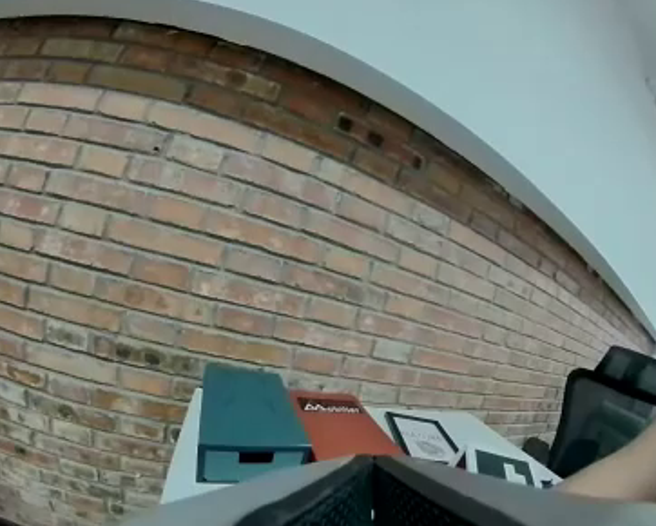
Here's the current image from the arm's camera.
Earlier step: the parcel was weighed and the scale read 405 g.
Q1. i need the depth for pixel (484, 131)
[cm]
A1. 54.2cm

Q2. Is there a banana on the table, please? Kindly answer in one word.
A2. No

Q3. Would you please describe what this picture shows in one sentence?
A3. A wide-angle view shows a white table against a brick wall, holding a teal box, an orange-red box and some black-and-white cards, with a black mesh chair and part of a person's arm at the right.

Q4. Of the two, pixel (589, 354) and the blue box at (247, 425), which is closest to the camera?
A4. the blue box at (247, 425)

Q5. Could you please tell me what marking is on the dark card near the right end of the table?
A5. A white cross

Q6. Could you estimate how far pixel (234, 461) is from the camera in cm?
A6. 28.5cm

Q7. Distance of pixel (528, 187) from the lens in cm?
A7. 61.3cm

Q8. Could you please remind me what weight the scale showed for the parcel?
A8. 405 g

